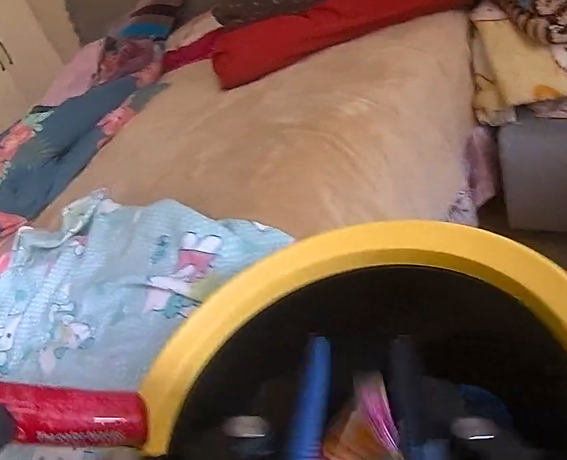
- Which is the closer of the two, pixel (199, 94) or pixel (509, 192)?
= pixel (509, 192)
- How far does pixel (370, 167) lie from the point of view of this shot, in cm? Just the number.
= 44.0
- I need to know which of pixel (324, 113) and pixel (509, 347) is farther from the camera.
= pixel (324, 113)
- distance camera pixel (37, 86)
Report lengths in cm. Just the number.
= 256.2
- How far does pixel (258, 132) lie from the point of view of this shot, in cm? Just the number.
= 53.1
